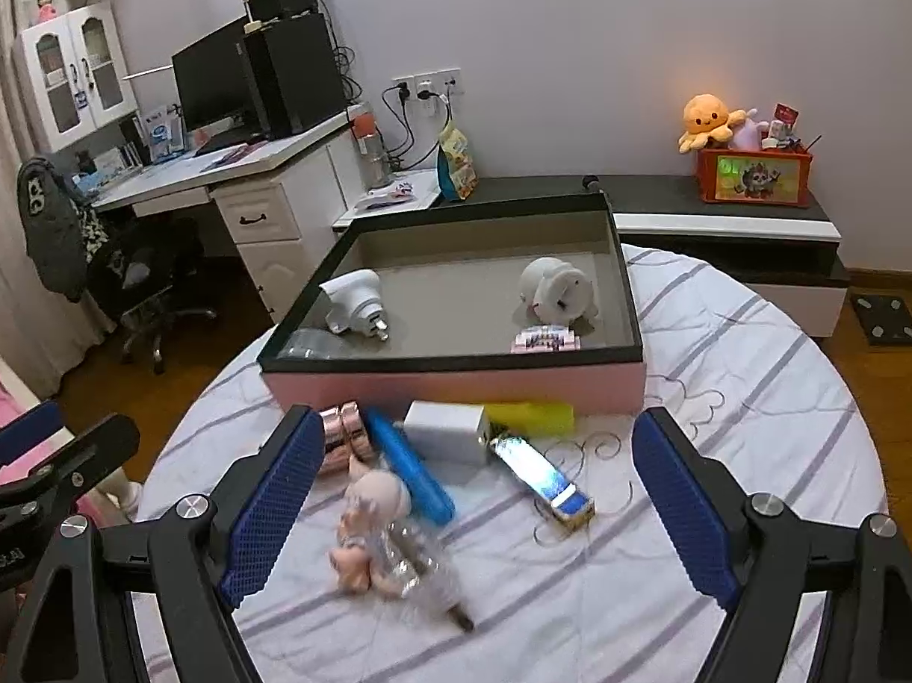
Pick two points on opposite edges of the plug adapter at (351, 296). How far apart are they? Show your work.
True size ≈ 5.5 cm
Edge pixels: (346, 273), (359, 334)
Size in the image = sqrt((359 - 346)^2 + (334 - 273)^2) = 62 px
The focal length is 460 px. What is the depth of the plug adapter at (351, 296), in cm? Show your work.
Distance from the camera = focal length * true size / size in the image = 460 * 5.5 / 62 = 40.8 cm
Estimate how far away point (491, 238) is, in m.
0.491
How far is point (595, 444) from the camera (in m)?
0.279
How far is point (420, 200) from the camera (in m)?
1.376
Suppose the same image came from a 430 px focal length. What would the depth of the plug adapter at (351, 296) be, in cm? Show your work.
Distance from the camera = focal length * true size / size in the image = 430 * 5.5 / 62 = 38.1 cm
